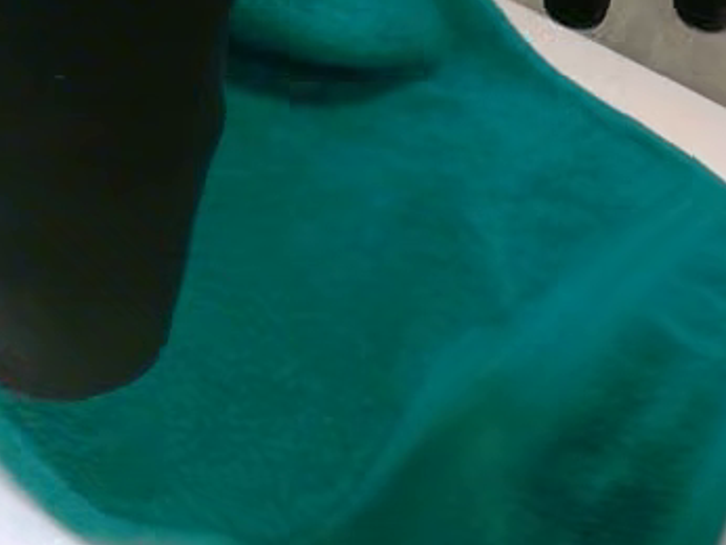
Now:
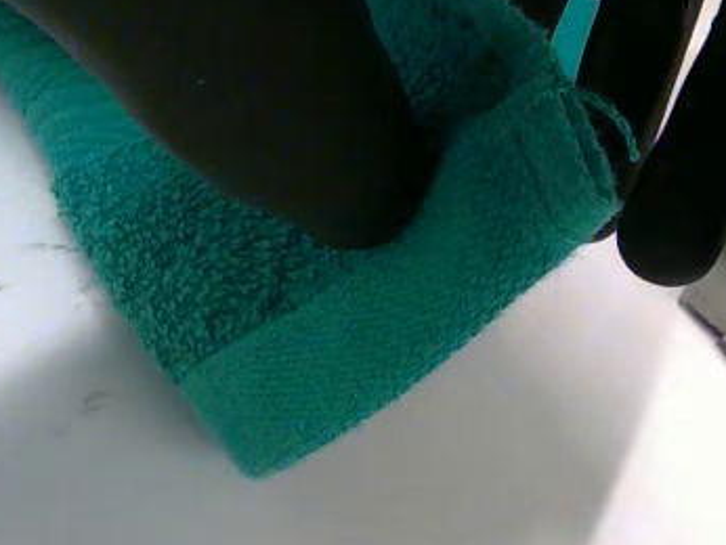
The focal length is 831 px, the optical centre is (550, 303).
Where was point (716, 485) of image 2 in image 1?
out of view
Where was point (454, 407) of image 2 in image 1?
out of view
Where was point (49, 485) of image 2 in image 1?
out of view
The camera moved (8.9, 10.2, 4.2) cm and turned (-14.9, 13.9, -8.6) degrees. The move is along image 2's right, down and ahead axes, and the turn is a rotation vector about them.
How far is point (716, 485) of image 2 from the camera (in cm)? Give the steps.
In image 1: out of view, so can't triangulate
Estimated depth ≈ 22.8 cm
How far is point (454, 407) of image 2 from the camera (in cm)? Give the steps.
In image 1: out of view, so can't triangulate
Estimated depth ≈ 19.0 cm
